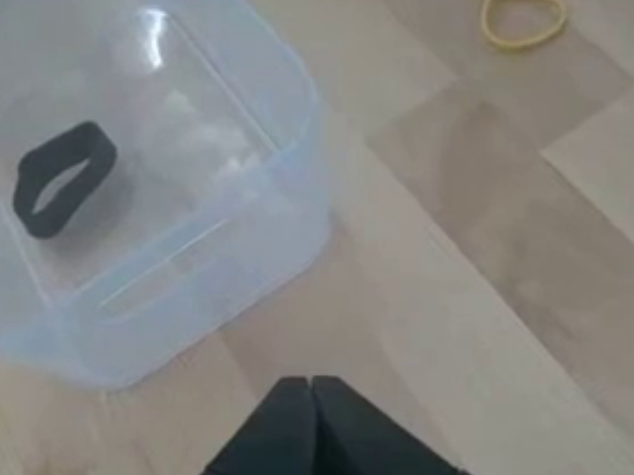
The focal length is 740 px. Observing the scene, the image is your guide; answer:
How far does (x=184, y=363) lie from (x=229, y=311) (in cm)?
2.7

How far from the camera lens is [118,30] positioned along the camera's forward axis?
0.374m

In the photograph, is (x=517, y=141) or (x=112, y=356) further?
(x=517, y=141)

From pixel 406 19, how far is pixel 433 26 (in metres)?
0.013

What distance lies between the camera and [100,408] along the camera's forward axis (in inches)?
10.96

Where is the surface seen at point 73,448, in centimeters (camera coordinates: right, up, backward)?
(-9.4, -8.2, -27.2)

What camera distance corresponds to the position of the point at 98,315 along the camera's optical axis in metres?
0.225

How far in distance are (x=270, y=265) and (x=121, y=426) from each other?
0.278 feet

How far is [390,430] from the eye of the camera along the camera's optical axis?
0.285 feet

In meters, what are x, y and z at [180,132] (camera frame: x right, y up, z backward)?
(-0.062, 0.047, -0.332)

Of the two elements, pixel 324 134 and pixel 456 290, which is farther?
pixel 324 134

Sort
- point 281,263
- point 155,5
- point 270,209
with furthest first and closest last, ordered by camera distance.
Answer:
point 155,5 > point 281,263 > point 270,209

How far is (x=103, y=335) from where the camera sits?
239mm

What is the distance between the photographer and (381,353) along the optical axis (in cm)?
26.8

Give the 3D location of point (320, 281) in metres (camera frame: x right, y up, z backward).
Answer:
(0.001, -0.017, -0.287)

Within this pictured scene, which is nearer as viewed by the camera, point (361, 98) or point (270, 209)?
point (270, 209)

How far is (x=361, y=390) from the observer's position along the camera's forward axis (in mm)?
263

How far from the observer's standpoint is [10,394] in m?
0.289

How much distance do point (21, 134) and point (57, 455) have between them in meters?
0.164

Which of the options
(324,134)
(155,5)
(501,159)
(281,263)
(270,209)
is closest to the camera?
(270,209)

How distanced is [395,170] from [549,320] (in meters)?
0.084

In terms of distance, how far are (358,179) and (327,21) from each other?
0.289 ft

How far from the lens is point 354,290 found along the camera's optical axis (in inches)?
11.13
